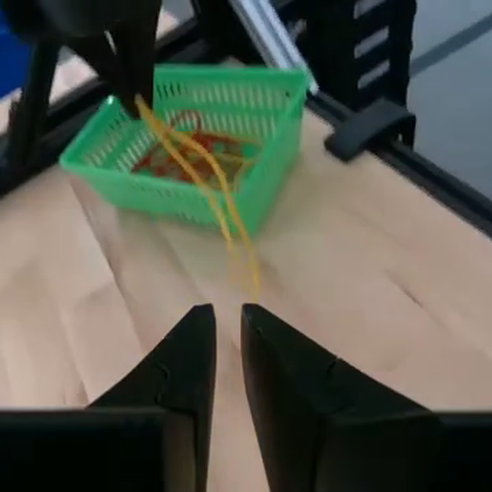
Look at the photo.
Operator: How far should I advance the hand so its fingertips are level with the green basket at pixel 248,97 (cm)?
Robot: 23.9
Operator: How far apart sideways are the gripper tips and the green basket at pixel 248,97, and in what direction (cm)? Positive means right.
Robot: 3.1
